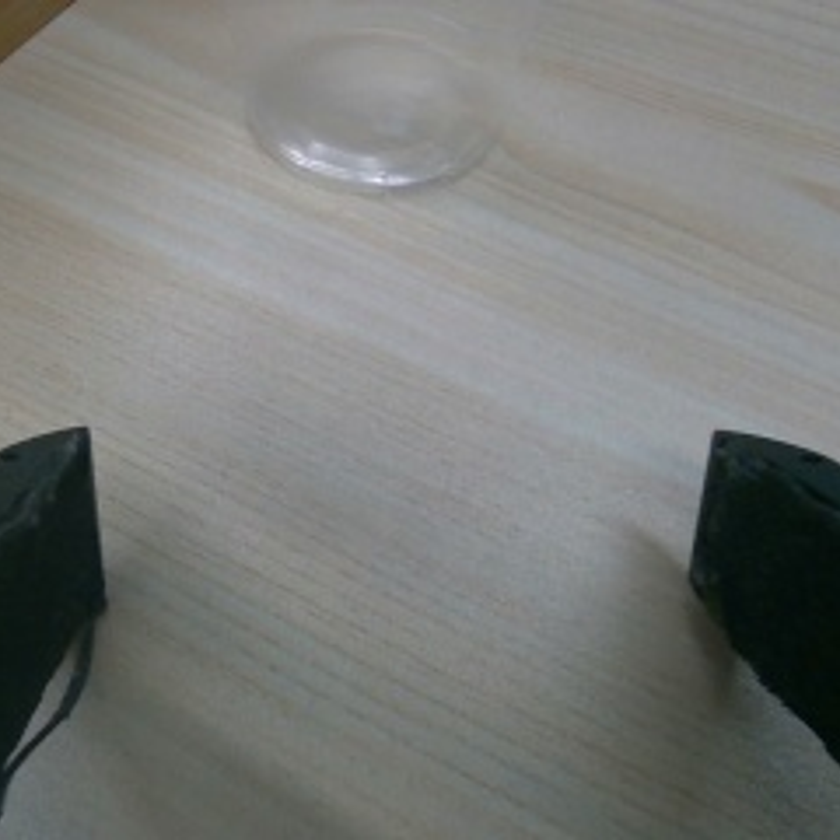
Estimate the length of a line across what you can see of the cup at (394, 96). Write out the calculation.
True span ~ 5.0 cm
Edges: (246, 96), (502, 96)
Span in the image = 502 - 246 = 256 px
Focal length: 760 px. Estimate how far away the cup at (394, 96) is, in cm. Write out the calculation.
Distance = focal length * true span / span in the image = 760 * 5.0 / 256 = 14.8 cm
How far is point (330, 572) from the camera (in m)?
0.101
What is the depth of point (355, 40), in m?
0.156
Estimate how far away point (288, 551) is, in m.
0.102
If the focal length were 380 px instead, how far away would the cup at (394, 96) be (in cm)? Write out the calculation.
Distance = focal length * true span / span in the image = 380 * 5.0 / 256 = 7.4 cm
